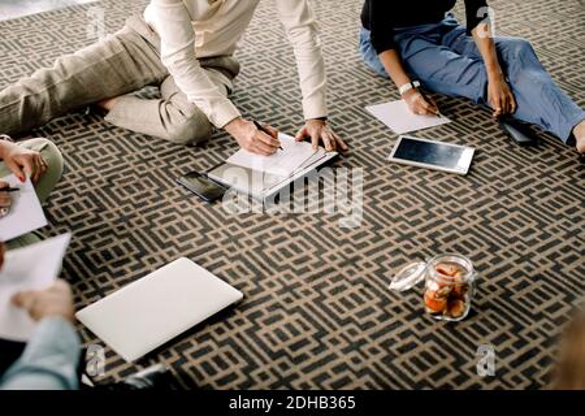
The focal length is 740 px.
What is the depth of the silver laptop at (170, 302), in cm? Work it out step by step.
Endpoints: (76, 316), (243, 295)
Real size ≈ 32.1 cm
Size in pixels = √((243 − 76)² + (316 − 295)²) = 168 px
Distance = focal length × real size ÷ size in pixels = 740 × 32.1 ÷ 168 = 141.4 cm
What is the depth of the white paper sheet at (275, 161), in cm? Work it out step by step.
Endpoints: (227, 161), (323, 150)
Real size ≈ 23.9 cm
Size in pixels = √((323 − 227)² + (161 − 150)²) = 97 px
Distance = focal length × real size ÷ size in pixels = 740 × 23.9 ÷ 97 = 182.3 cm
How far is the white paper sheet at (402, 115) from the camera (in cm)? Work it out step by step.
Endpoints: (364, 107), (450, 121)
Real size ≈ 24.2 cm
Size in pixels = √((450 − 364)² + (121 − 107)²) = 87 px
Distance = focal length × real size ÷ size in pixels = 740 × 24.2 ÷ 87 = 205.8 cm
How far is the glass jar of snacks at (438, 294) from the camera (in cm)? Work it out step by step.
Endpoints: (388, 287), (473, 287)
Real size ≈ 16.2 cm
Size in pixels = 473 − 388 = 85 px
Distance = focal length × real size ÷ size in pixels = 740 × 16.2 ÷ 85 = 141.0 cm
